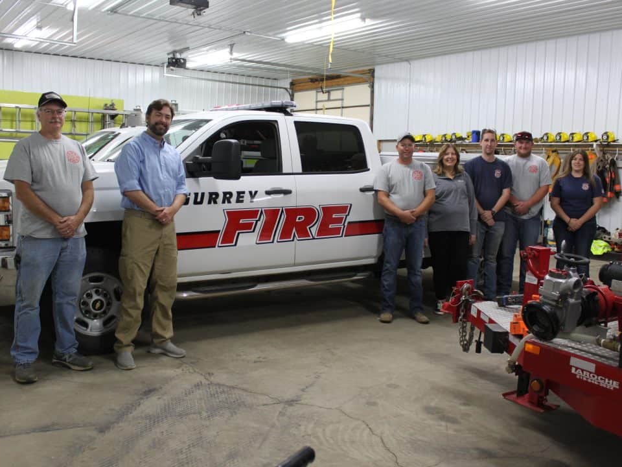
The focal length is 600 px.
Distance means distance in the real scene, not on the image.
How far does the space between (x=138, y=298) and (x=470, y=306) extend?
96.1 inches

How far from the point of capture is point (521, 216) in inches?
268

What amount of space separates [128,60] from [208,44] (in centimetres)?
422

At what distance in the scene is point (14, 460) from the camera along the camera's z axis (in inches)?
125

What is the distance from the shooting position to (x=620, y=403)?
2.70 meters

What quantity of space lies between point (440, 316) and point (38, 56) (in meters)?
15.5

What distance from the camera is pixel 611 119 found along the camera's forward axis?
12.1 m

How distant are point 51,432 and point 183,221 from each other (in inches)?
76.6

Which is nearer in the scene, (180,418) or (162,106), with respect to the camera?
(180,418)

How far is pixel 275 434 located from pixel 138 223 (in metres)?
1.88

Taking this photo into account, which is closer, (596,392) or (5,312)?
(596,392)

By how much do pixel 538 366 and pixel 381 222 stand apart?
3.21m

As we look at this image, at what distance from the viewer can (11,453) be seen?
3.26 m

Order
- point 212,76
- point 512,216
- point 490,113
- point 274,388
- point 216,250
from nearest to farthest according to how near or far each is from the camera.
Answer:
1. point 274,388
2. point 216,250
3. point 512,216
4. point 490,113
5. point 212,76

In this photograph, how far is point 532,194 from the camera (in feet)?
22.1

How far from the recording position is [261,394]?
13.7 ft

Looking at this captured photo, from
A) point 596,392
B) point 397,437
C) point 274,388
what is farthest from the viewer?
point 274,388

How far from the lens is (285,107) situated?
5.73 meters

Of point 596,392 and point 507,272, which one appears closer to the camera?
point 596,392

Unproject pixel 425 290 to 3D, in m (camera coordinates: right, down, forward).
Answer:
(1.48, 0.73, 7.81)

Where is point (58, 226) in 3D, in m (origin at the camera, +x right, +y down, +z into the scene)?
(-1.71, -0.05, 4.12)

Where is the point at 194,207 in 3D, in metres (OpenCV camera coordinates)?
(-0.96, -0.21, 4.96)

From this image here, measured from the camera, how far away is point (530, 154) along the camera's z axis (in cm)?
689
